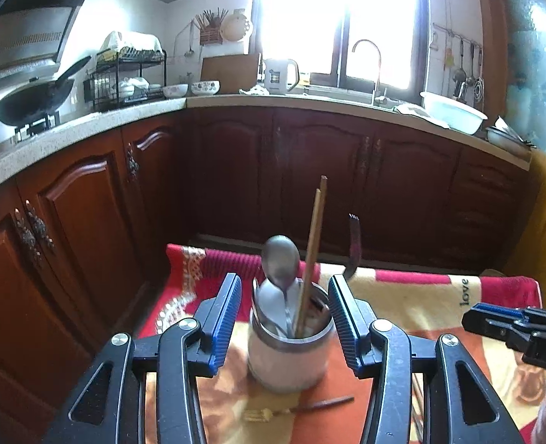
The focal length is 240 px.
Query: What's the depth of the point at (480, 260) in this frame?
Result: 951 millimeters
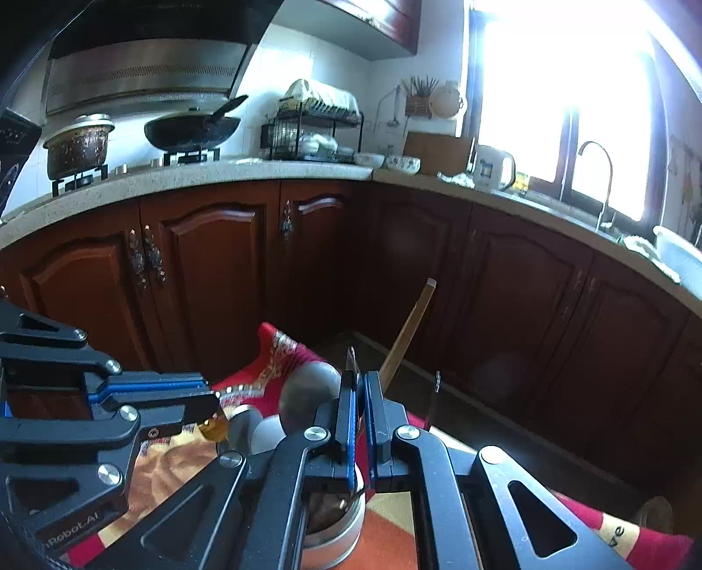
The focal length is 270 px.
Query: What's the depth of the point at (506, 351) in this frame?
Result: 799 millimeters
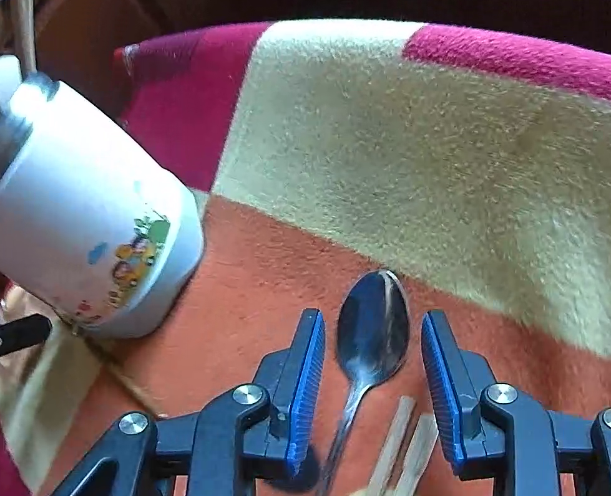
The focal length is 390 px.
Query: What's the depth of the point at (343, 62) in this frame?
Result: 158 millimeters
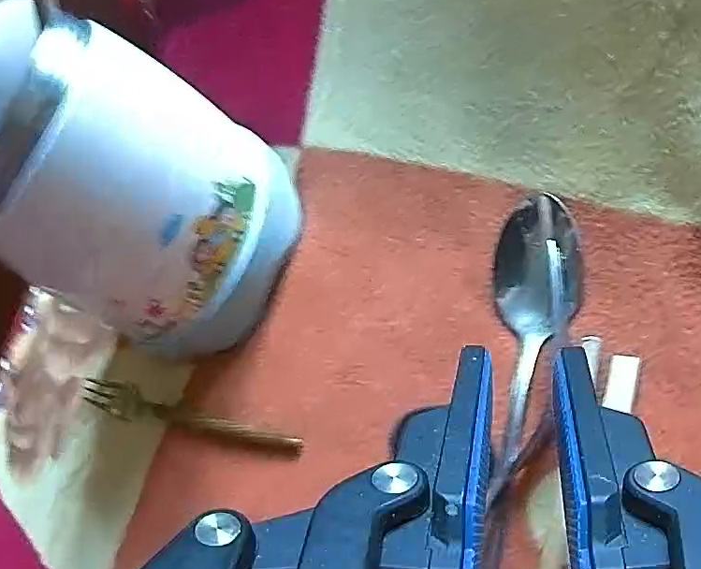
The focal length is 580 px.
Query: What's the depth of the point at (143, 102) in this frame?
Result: 182 millimeters
